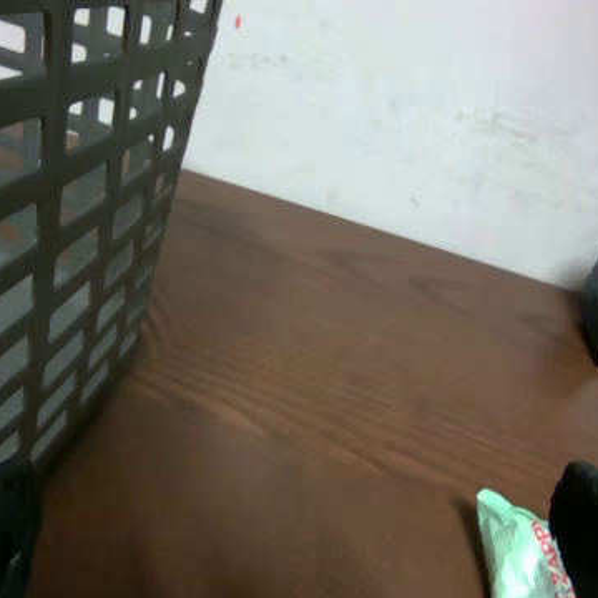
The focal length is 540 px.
What offset, measured in the gripper's frame, separates the fingertips from the teal packet at x=527, y=572?

right: 0.113 m / down: 0.159 m / forward: 0.103 m

